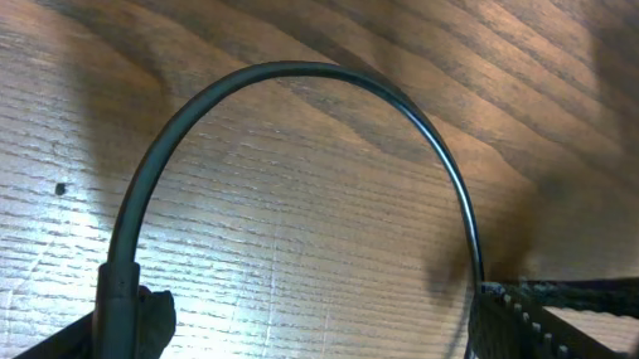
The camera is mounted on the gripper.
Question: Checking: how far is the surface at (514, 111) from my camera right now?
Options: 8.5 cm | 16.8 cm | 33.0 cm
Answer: 16.8 cm

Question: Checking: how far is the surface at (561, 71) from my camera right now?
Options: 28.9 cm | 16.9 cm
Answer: 16.9 cm

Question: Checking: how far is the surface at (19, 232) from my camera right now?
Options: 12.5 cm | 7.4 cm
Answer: 12.5 cm

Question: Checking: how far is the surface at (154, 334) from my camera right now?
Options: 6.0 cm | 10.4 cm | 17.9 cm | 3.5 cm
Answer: 10.4 cm

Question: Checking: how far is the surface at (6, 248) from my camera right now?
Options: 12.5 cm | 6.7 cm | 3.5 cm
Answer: 12.5 cm

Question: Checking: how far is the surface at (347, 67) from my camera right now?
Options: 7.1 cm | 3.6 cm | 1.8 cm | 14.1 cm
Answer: 14.1 cm

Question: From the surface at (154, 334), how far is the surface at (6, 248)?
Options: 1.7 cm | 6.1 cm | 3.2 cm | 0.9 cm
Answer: 6.1 cm

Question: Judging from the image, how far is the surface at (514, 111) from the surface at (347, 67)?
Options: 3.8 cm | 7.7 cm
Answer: 7.7 cm

